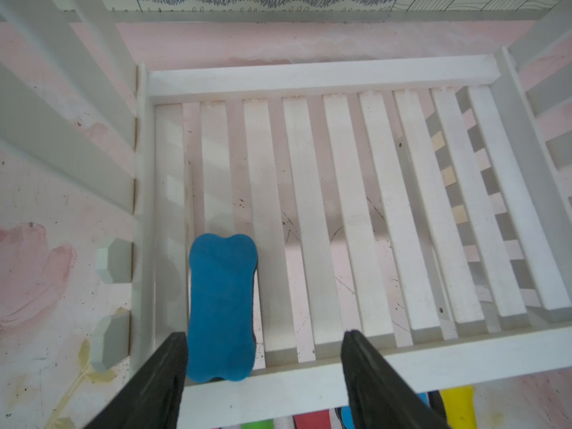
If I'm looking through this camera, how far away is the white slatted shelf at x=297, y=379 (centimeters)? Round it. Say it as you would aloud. thirteen centimetres
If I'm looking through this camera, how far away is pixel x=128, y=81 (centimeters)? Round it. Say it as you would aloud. fourteen centimetres
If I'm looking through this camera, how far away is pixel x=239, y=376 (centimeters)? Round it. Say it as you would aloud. twelve centimetres
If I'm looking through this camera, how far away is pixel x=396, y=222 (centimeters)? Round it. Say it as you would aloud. seventeen centimetres
